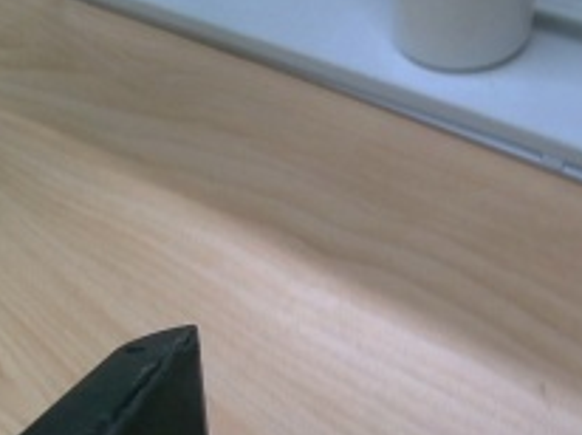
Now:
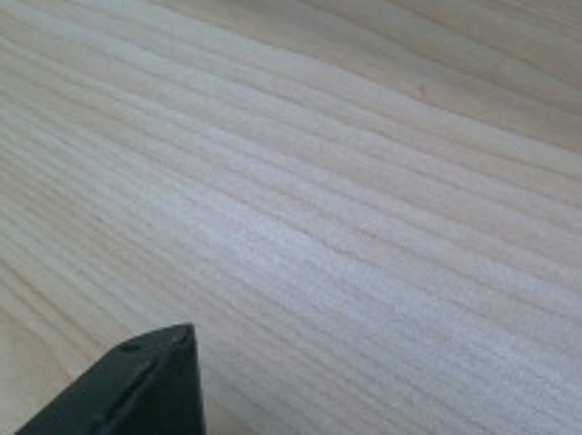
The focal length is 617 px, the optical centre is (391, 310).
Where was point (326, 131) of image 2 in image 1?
[470, 418]
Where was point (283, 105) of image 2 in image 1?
[439, 394]
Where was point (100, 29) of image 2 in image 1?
[304, 319]
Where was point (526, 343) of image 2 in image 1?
out of view
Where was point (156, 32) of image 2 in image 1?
[344, 323]
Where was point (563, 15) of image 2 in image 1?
out of view
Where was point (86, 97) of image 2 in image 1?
[298, 379]
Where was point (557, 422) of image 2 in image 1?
out of view
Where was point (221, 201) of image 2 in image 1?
out of view
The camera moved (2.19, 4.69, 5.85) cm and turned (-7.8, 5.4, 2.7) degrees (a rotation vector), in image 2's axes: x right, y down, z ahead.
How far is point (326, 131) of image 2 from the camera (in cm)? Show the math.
Match in image 1: (470, 418)
Lens distortion: small
Without the rotation = (470, 418) rotated by (7.8, -5.4, -2.7) degrees = (414, 330)
Disparity in y = 330 - 131 = 199 px
Pixels from centre = 330 - 310 = 20 px
Depth = (focal length * move down - pixels from centre * move ahead) / disparity = (617 * 4.69 - 20 * 5.85) / 199 = (2893.73 - 117) / 199 = 2776.73 / 199 = 14.0 cm
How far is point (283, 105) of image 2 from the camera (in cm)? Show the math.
Match in image 1: (439, 394)
Lens distortion: small
Without the rotation = (439, 394) rotated by (7.8, -5.4, -2.7) degrees = (382, 308)
Disparity in y = 308 - 105 = 203 px
Pixels from centre = 308 - 310 = -2 px
Depth = (focal length * move down - pixels from centre * move ahead) / disparity = (617 * 4.69 - (-2) * 5.85) / 203 = (2893.73 - (-11.7)) / 203 = 2905.43 / 203 = 14.3 cm
